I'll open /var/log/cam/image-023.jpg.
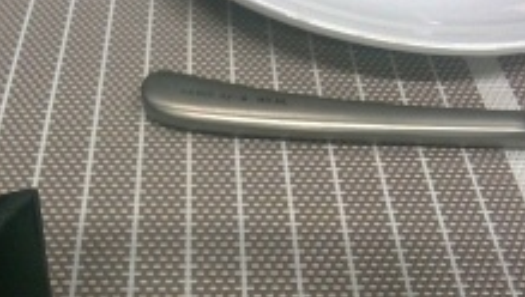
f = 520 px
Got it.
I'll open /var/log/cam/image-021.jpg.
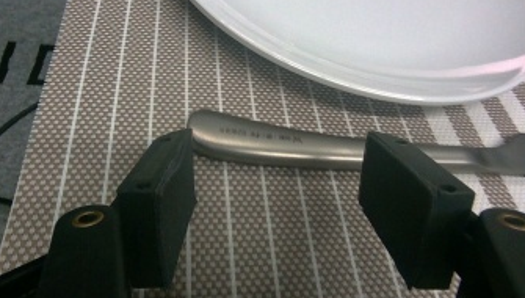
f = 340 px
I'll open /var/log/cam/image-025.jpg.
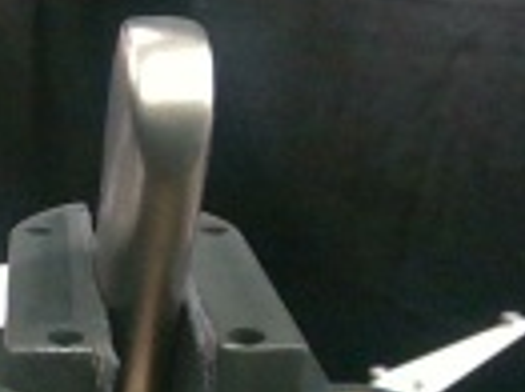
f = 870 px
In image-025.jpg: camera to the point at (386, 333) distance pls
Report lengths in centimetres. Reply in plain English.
It's roughly 140.3 cm from the lens.
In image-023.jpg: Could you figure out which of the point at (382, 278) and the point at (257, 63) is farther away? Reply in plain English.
I think the point at (257, 63).
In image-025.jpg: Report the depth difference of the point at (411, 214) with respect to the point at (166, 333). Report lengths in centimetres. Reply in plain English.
Roughly 125.1 cm farther from the camera.
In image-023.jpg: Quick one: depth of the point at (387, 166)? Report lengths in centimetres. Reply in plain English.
14.2 cm from the camera.
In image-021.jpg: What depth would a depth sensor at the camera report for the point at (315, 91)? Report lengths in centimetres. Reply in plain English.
Somewhere near 14.4 cm.
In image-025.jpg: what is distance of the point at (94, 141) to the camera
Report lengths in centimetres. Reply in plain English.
Somewhere near 160.6 cm.
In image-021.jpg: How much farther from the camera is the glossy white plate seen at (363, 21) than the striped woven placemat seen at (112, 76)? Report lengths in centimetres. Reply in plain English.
Just about 4.5 cm.
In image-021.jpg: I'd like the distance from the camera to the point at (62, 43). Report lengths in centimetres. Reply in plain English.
That's 13.1 cm.
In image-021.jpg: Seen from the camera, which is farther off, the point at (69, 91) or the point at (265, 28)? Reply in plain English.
The point at (265, 28) is the more distant one.
